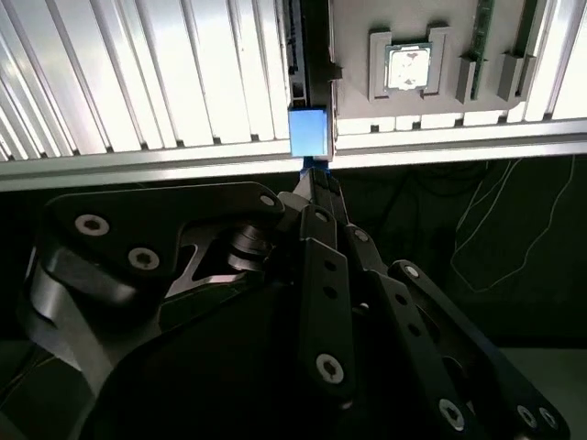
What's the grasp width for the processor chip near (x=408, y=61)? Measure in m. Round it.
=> Looks like 0.04 m.
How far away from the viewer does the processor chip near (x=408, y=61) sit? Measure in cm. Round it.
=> Close to 30 cm.
